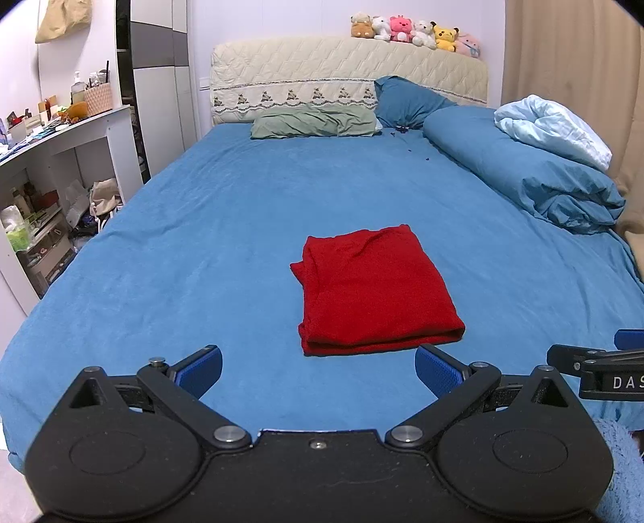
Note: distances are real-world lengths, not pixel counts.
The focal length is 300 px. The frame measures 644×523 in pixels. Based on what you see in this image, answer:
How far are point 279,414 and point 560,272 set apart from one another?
62.6 cm

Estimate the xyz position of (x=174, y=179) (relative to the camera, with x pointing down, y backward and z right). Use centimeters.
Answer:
(-33.3, -84.6, -46.3)

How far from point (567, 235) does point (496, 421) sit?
868 millimetres

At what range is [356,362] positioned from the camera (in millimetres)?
368

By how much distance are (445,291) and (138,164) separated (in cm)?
125.6

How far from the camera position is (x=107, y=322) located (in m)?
0.40

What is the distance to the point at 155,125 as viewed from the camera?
1162mm

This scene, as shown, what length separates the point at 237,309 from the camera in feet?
1.43

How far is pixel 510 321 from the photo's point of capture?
409 mm

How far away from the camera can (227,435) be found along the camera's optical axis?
6.2 centimetres

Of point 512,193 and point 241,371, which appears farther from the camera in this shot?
point 512,193

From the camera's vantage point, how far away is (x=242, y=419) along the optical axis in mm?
304

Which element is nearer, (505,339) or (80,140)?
(505,339)

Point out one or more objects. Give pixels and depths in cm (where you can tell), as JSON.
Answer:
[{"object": "blue bed sheet", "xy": [201, 241], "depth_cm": 57.9}, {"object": "pale blue blanket", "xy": [552, 128], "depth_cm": 62.4}, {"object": "cluttered white desk", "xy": [60, 133]}, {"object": "rolled blue duvet", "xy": [523, 172], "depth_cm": 66.7}, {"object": "red garment", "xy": [374, 288], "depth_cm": 45.6}]

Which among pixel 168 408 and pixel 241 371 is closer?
pixel 168 408

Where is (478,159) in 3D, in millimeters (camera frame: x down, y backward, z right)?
(-411, -843, 525)

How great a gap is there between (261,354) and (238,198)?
0.50 m

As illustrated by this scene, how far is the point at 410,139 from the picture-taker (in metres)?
1.27
